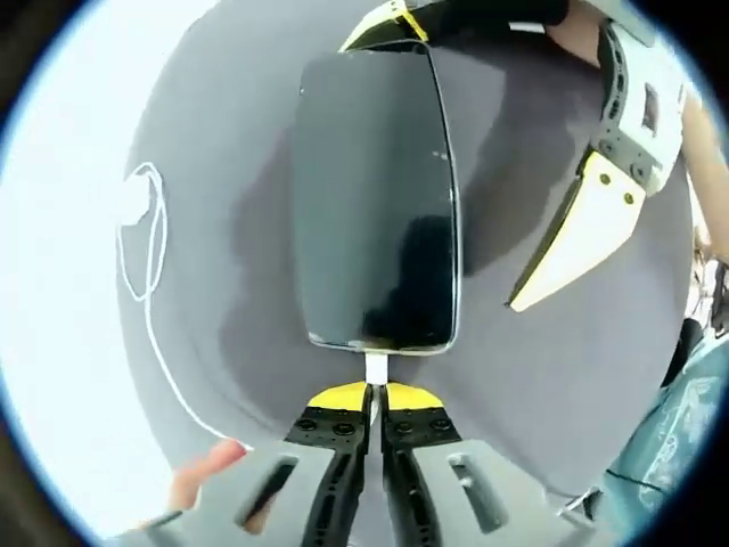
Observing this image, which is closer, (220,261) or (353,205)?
(353,205)

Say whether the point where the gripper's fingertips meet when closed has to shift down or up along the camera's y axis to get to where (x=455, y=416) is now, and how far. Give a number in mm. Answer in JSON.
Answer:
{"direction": "down", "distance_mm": 28}

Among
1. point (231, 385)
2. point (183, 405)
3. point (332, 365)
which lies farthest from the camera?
point (183, 405)

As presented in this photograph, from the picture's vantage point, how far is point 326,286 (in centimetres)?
11.6

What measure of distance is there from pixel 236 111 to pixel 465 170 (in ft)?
0.546

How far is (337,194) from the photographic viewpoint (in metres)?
0.110

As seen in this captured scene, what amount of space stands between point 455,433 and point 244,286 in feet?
0.449

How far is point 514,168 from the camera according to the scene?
0.303ft

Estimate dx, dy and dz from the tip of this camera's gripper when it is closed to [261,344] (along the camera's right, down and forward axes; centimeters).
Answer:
(-6.6, -0.6, 1.3)

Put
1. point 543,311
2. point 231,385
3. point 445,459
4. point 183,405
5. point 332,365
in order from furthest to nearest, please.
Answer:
point 183,405
point 231,385
point 332,365
point 543,311
point 445,459

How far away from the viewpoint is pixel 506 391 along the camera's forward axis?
0.103 meters

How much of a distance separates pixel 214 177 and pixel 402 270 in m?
0.148

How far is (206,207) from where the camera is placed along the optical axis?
0.142 m

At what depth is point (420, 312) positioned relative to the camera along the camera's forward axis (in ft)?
0.337

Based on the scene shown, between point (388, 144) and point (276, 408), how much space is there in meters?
0.176

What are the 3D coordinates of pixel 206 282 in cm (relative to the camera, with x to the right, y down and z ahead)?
(-11.9, 0.5, 14.7)

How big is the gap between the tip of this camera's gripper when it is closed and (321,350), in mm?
26

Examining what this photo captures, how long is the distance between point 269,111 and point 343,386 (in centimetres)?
16.9

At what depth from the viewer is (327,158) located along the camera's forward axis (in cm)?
11.0

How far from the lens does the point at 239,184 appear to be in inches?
5.20

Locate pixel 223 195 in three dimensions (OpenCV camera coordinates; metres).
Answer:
(-0.099, -0.054, 0.137)

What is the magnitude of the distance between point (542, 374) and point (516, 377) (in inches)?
0.65

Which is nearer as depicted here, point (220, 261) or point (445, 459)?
point (445, 459)

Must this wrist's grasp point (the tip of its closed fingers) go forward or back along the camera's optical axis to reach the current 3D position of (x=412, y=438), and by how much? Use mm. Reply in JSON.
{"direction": "back", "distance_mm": 64}

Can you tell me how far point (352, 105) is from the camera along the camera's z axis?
103 millimetres

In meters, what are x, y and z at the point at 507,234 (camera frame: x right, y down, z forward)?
(0.063, -0.019, 0.097)

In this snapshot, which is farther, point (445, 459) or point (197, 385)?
point (197, 385)
